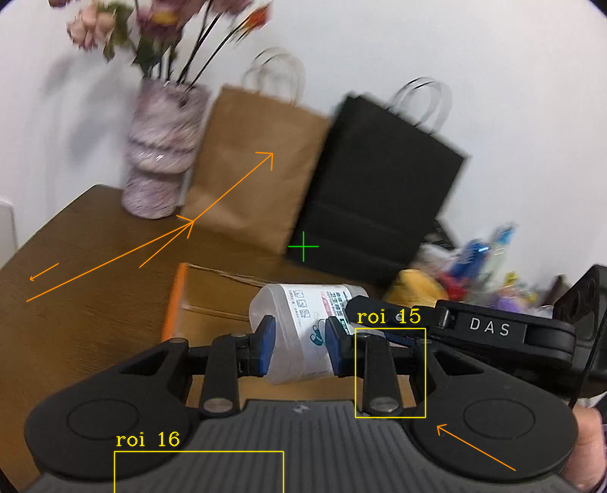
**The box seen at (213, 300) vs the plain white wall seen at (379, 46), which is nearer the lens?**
the box

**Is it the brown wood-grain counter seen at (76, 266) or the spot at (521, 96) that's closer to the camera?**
the brown wood-grain counter seen at (76, 266)

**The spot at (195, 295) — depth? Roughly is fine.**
0.30 meters

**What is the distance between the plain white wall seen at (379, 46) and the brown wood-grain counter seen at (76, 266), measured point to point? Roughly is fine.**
0.64 meters

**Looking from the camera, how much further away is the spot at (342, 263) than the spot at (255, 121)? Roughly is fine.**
0.10 meters

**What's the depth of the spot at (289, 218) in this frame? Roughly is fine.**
0.52 meters

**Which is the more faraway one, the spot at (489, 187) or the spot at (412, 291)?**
the spot at (489, 187)

